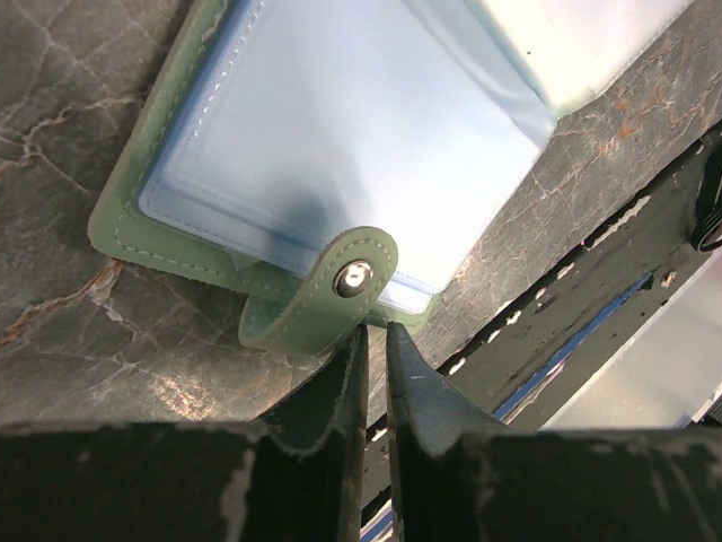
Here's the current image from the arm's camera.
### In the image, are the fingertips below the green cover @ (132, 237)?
Yes.

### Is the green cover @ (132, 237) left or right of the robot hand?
Measured against the claw, the green cover @ (132, 237) lies left.

